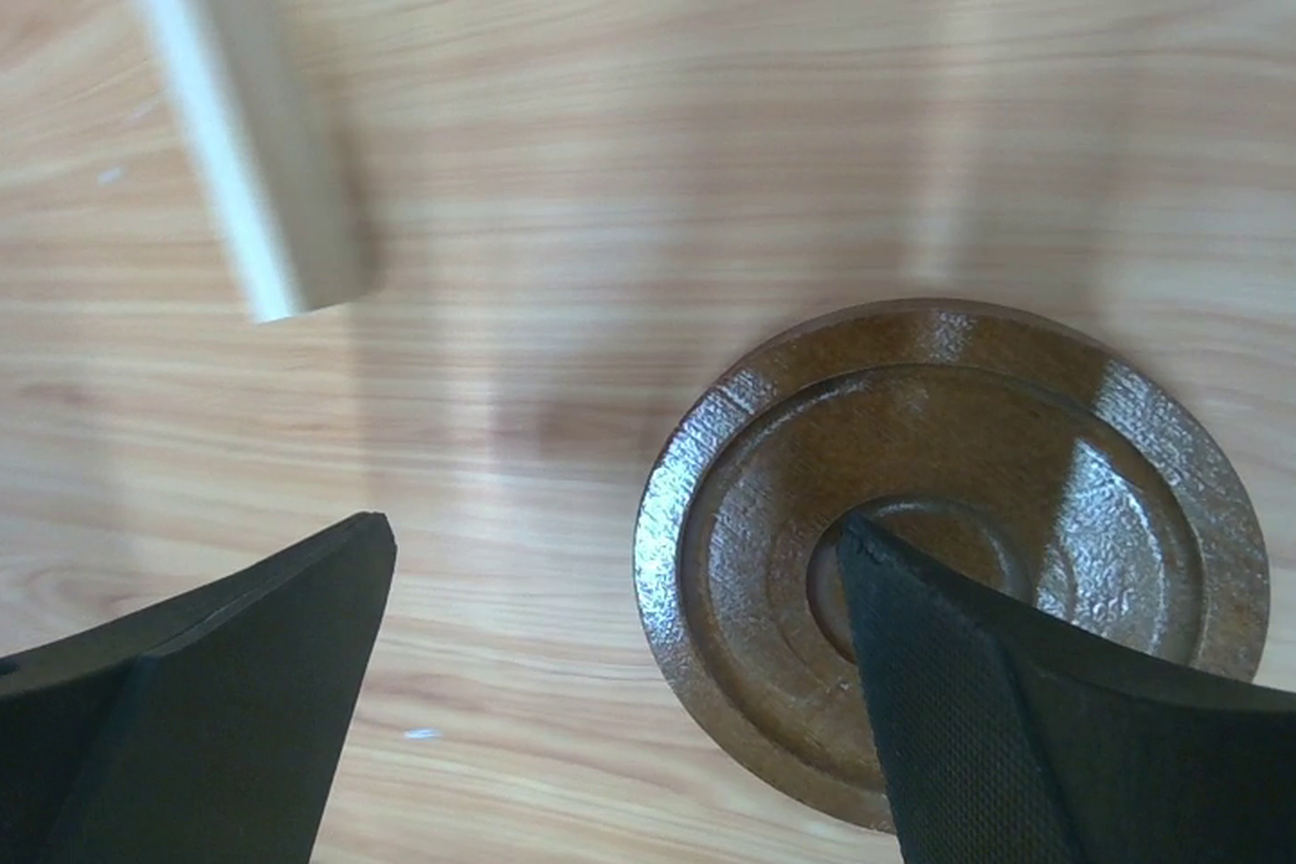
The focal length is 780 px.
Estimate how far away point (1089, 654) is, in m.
0.080
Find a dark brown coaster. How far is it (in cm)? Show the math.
Position in the image: (962, 414)
Edges: (655, 659), (1201, 426)
Size in pixels = √((1201 - 655)² + (659 - 426)²) = 594 px
Physical size ≈ 10.6 cm
Distance from the camera = focal length × physical size / size in pixels = 780 × 10.6 / 594 = 13.9 cm
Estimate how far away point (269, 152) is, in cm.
15.2
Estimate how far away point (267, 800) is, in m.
0.101
